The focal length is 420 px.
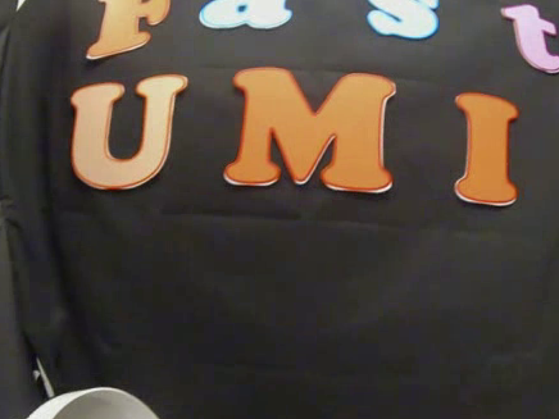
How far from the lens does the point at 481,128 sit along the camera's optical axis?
0.998m

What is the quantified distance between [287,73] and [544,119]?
713 mm

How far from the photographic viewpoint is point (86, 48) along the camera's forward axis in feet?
3.560

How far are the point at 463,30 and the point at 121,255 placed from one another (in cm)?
118.6

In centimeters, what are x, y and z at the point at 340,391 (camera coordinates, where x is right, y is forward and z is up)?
(14.6, 92.0, -50.2)

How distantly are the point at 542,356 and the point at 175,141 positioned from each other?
44.98 inches

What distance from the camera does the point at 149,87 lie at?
41.11 inches

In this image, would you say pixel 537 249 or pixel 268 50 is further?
pixel 268 50

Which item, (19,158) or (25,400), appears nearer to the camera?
(25,400)

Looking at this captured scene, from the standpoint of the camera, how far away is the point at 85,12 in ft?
3.618

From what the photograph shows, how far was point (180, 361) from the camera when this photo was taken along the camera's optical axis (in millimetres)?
975

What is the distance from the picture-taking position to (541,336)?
89.3 cm

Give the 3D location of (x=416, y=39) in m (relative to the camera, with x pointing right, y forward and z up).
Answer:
(0.360, 1.044, 0.564)

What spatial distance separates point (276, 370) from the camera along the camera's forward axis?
0.941 m

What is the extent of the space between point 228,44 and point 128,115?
1.110ft

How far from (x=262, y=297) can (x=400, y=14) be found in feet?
3.209

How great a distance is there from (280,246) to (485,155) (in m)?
0.587

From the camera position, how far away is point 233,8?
108.2 centimetres

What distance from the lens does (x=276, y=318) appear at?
3.121 ft

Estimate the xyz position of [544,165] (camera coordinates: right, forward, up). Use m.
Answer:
(0.700, 0.972, 0.170)
